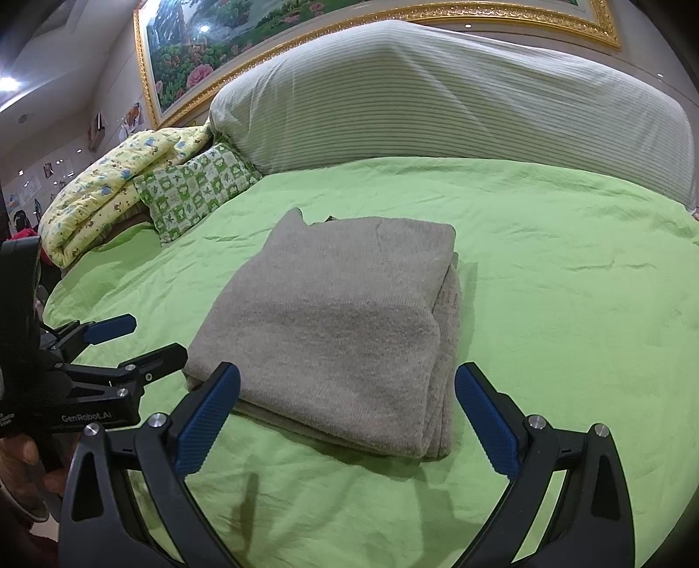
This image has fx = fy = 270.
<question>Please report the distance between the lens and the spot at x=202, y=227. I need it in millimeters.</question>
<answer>It's roughly 612 millimeters from the lens.</answer>
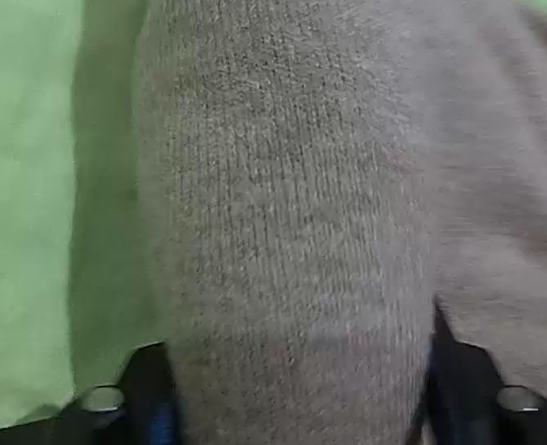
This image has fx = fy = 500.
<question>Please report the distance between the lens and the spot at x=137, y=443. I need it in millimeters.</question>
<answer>It's roughly 74 millimeters from the lens.</answer>
